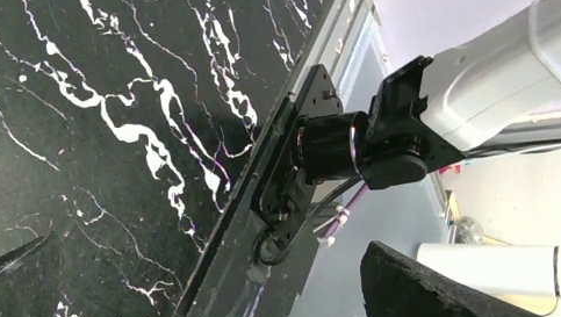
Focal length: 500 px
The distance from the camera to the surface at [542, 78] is 35.8 centimetres.
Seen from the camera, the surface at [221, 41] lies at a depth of 40.6 centimetres.
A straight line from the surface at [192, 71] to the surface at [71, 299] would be 18.6 centimetres long.
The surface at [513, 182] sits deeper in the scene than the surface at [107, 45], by 267.4 centimetres.
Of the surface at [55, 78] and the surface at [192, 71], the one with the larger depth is the surface at [192, 71].
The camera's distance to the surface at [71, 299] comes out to 26.2 centimetres.
